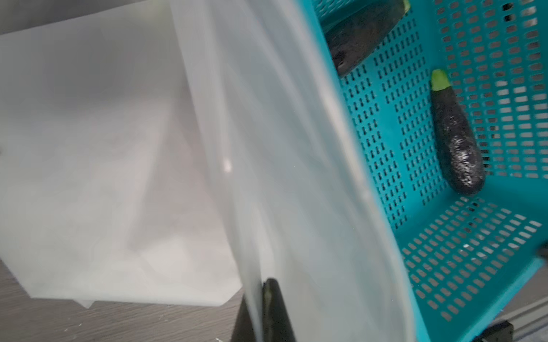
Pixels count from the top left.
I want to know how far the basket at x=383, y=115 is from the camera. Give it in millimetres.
It's about 290 mm away.

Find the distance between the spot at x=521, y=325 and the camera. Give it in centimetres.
52.1 cm, roughly.

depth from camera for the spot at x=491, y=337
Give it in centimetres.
I'd say 46.0 cm.

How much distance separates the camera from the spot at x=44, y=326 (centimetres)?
It's roughly 19.8 cm from the lens.

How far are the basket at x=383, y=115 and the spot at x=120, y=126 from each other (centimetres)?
My estimate is 27.3 cm.

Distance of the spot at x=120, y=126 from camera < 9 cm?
nope

